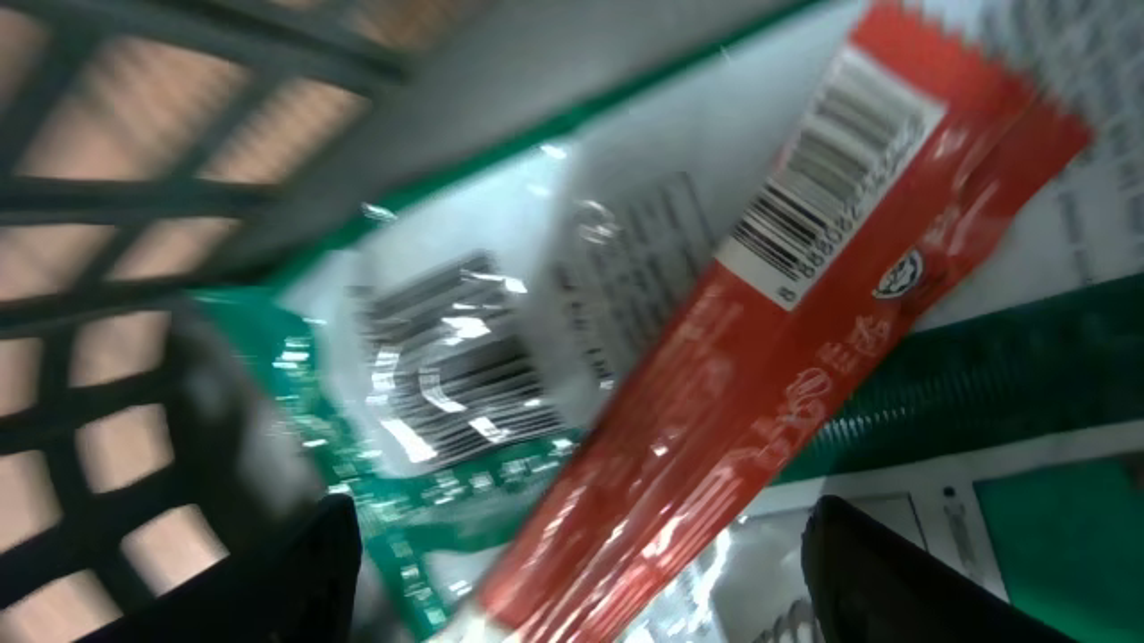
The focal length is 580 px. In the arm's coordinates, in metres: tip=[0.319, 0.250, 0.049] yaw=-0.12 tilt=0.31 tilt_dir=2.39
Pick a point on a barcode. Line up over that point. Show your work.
Barcode: at (867, 124)
Where the gripper would land: (582, 500)
Gap right in the image ~ 0.039 m
Gap up in the image ~ 0.064 m
Image right, in the arm's axes = (cos(yaw), sin(yaw)) = (cos(-0.12), sin(-0.12)) = (0.993, -0.120)
Image up, in the arm's axes = (-sin(yaw), cos(yaw)) = (0.120, 0.993)
Move = gap right * image right + gap up * image up = 0.039 * (0.993, -0.120) + 0.064 * (0.120, 0.993) = (0.046, 0.059) m
Target = tip + move = (0.319, 0.250) + (0.046, 0.059) = (0.365, 0.309) m
Length of the move = sqrt(0.046**2 + 0.059**2) = 0.075 m
Lined up already (within 0.02 m)? 0.075 >= 0.02, so no
